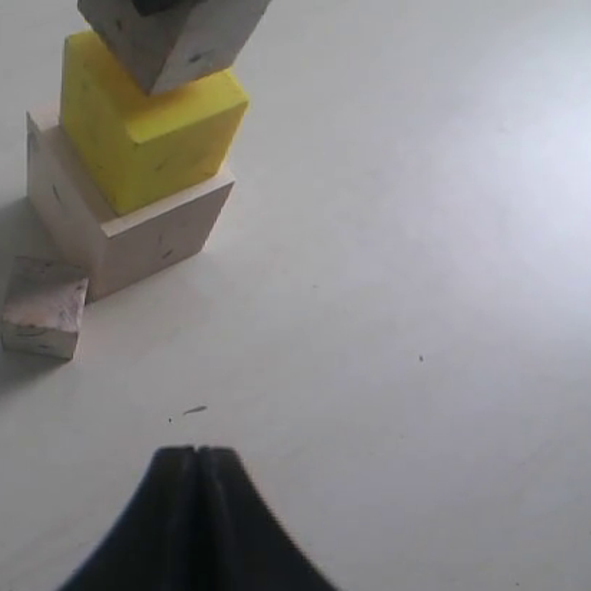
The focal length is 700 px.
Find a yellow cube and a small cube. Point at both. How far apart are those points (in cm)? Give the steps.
Yellow cube: pixel (145, 147), depth ~ 29.8 cm
Small cube: pixel (46, 293), depth ~ 36.2 cm
Difference across the image ~ 8.1 cm
Depth difference = 36.2 - 29.8 = 6.4 cm
Total distance = sqrt(difference across the image**2 + depth difference**2) = sqrt(8.1**2 + 6.4**2) = 10.3 cm
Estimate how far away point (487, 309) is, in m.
0.47
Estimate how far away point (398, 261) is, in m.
0.47
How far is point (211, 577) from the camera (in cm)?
8.9
